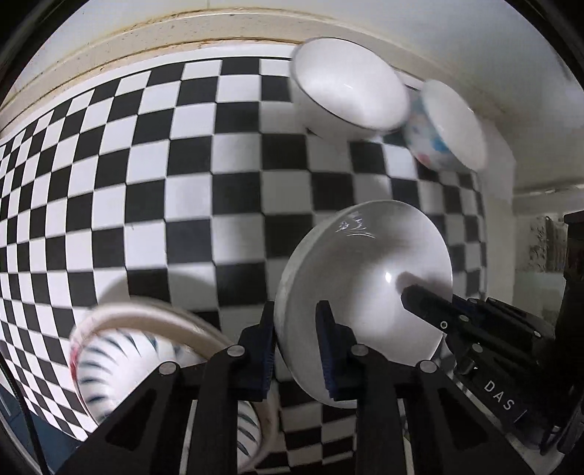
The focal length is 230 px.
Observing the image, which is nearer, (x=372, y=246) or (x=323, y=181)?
(x=372, y=246)

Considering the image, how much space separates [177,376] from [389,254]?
151 mm

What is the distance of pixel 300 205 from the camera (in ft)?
0.676

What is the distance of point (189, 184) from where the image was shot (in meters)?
0.184

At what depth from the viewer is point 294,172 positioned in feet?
0.678

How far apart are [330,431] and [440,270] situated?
0.219 metres

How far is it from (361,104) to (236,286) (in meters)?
0.239

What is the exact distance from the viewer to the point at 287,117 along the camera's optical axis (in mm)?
208

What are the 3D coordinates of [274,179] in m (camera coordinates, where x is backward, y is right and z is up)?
(-0.202, -0.016, 0.053)

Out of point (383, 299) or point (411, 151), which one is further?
point (411, 151)

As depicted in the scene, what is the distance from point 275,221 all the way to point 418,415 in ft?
0.582

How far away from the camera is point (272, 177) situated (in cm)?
20.2

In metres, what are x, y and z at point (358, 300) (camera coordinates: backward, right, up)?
(-0.154, 0.048, -0.045)

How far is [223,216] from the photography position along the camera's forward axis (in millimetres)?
190

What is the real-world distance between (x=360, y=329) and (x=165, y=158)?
224mm

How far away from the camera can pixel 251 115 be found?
7.92 inches

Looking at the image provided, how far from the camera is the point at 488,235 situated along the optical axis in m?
0.273

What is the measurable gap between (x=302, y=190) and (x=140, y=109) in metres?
0.201

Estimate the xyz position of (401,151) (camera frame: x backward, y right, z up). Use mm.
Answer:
(-238, 132, 105)

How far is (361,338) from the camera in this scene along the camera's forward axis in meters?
0.151
